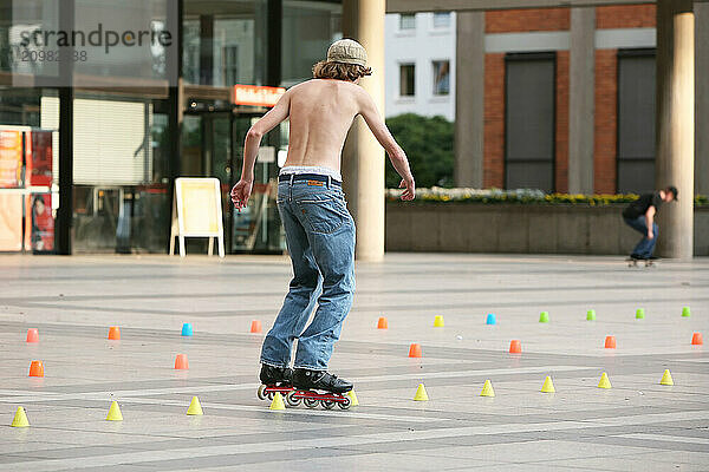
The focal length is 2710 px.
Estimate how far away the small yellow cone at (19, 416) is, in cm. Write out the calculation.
Edges: (20, 406), (20, 427)
True span ≈ 10.0 cm
Span in pixels = 427 - 406 = 21 px
Depth = focal length · true span / span in pixels = 2710 · 10.0 / 21 = 1290.5 cm
